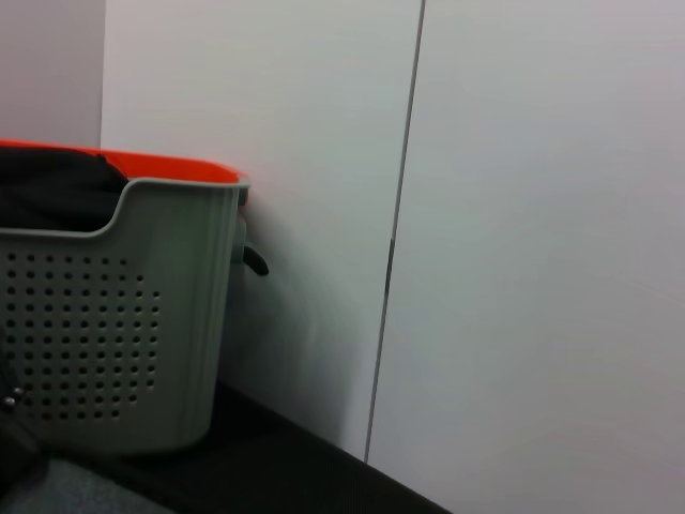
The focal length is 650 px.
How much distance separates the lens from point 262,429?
626 millimetres

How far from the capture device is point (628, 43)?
0.43 metres

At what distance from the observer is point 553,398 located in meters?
0.50

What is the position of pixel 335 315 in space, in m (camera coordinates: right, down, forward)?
(-0.013, 0.053, 0.608)

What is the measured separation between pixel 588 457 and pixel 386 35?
0.36 m

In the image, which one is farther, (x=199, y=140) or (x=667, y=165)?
(x=199, y=140)

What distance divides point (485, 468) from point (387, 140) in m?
0.28

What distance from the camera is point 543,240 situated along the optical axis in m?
0.48

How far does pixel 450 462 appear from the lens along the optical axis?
22.04 inches

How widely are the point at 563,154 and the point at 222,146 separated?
0.34 metres

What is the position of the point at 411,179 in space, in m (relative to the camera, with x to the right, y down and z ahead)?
(0.051, -0.066, 0.539)

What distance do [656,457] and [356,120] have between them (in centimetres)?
34.8

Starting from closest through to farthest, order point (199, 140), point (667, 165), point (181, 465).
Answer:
point (667, 165), point (181, 465), point (199, 140)

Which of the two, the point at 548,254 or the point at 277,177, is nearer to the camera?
the point at 548,254

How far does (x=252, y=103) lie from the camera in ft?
2.03

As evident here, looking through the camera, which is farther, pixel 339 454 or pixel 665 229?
pixel 339 454

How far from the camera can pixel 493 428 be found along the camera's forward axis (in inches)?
20.89

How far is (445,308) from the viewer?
54.1 cm

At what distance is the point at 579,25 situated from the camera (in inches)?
17.72

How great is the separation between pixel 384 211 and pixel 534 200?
0.13 m

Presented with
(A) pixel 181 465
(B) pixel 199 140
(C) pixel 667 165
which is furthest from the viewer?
(B) pixel 199 140

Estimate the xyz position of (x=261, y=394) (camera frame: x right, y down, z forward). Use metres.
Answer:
(-0.093, 0.143, 0.684)

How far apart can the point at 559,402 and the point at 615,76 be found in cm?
23.9
